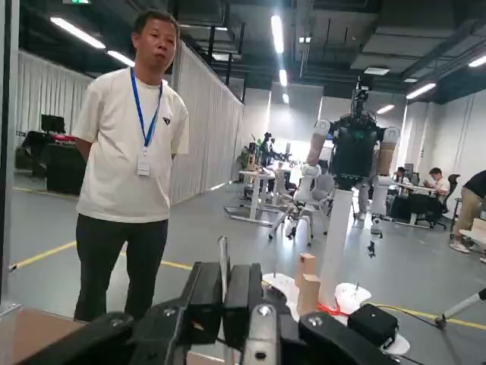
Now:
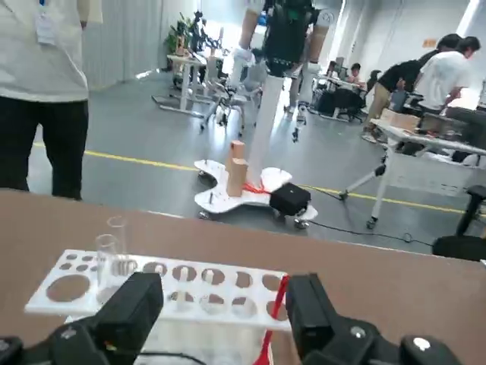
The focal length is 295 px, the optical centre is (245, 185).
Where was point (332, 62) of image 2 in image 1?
[400, 168]
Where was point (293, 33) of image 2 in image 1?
[360, 151]
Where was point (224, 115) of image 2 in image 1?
[293, 228]
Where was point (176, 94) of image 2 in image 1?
[246, 204]
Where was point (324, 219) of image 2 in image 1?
[420, 354]
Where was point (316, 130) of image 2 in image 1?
[393, 238]
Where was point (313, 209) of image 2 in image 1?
[403, 339]
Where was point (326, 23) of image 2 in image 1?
[393, 139]
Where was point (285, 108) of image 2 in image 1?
[355, 214]
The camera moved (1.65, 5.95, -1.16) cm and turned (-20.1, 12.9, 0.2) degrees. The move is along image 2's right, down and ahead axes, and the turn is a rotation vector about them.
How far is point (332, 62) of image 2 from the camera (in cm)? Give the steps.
In image 1: (400, 168)
Lens distortion: small
With the camera's turn undone = (400, 168) rotated by (20.1, -12.9, -0.2) degrees = (331, 63)
Disparity in x = 331 - 332 = -1 px, too small to triangulate
Depth by eye ~ 655.5 cm
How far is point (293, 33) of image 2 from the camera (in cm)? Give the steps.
In image 1: (360, 151)
Lens distortion: small
With the camera's turn undone = (360, 151) rotated by (20.1, -12.9, -0.2) degrees = (296, 42)
Disparity in y = 42 - 33 = 9 px, too small to triangulate
Depth by eye ~ 173.1 cm
